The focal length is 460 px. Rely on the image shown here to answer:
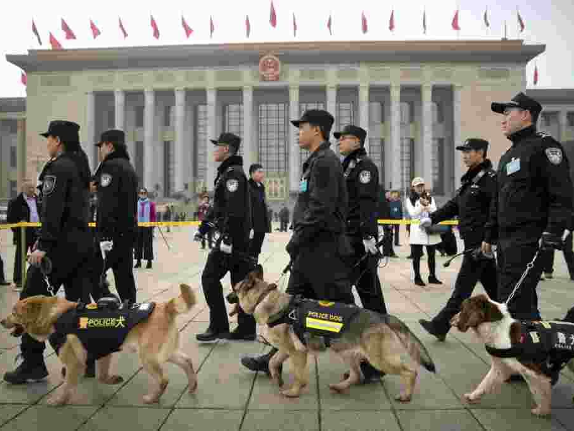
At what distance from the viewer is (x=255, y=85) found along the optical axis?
5587 cm

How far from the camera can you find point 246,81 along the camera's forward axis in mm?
55744

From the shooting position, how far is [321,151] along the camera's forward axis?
4095mm

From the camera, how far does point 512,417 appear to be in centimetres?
325

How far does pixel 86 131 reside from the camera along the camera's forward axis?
5658cm

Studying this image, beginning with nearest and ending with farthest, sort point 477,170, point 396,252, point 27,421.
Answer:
1. point 27,421
2. point 477,170
3. point 396,252

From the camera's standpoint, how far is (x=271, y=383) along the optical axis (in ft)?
13.2

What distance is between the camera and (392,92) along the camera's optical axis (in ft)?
181

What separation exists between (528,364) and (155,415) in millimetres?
2709

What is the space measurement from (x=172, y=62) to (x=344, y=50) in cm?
2078

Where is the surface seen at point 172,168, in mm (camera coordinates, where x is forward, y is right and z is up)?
(61838, -15201, 6227)

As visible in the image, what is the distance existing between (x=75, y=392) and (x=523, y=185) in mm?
4104

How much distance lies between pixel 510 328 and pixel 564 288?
6676 mm

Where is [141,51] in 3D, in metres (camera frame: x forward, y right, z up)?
(55.68, -17.44, 19.66)

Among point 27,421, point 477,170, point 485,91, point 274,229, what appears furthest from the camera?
point 485,91

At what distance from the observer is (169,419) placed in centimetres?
331

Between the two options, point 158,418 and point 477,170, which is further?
point 477,170

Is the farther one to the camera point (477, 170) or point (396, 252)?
point (396, 252)

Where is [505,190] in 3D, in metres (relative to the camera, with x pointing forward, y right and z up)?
(3.98, 1.91, 0.22)

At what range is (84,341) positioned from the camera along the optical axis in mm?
3517

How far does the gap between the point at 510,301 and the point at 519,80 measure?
193ft

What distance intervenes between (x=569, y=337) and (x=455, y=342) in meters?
2.10

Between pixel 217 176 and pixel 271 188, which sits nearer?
pixel 217 176
